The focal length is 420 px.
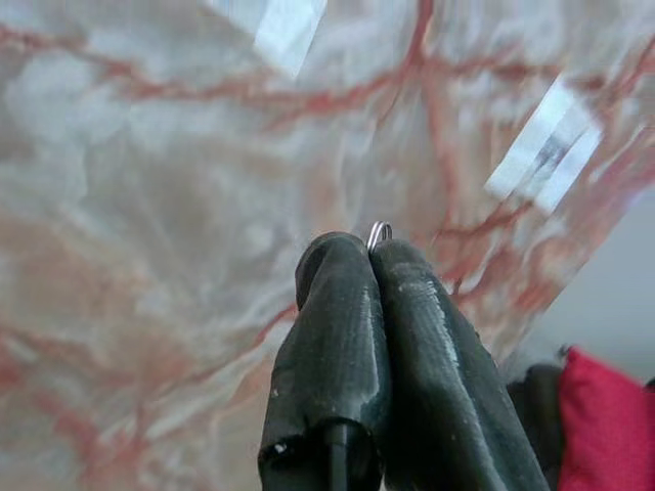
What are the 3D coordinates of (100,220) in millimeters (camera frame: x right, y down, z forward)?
(-153, -11, 279)

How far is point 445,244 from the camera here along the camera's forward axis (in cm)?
41.8

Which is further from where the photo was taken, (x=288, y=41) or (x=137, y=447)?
(x=137, y=447)

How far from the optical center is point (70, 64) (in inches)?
9.05

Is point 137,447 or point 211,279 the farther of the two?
point 137,447

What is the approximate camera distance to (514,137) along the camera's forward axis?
0.379 meters

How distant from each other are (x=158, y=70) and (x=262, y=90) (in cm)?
6.4

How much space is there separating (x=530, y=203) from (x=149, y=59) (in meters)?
0.380

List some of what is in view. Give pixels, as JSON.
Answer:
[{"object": "key ring", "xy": [380, 232]}]

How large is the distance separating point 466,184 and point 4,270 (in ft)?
1.209

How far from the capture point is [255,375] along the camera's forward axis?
16.06 inches

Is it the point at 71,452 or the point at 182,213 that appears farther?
the point at 71,452

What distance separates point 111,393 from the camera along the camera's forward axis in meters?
0.356

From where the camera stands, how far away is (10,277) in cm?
27.7

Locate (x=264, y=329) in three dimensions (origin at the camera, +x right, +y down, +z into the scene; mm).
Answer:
(-58, 86, 382)

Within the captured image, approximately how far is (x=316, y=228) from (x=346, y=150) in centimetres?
6.9

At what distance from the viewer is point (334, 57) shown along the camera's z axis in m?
0.280

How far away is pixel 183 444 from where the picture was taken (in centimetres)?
42.1
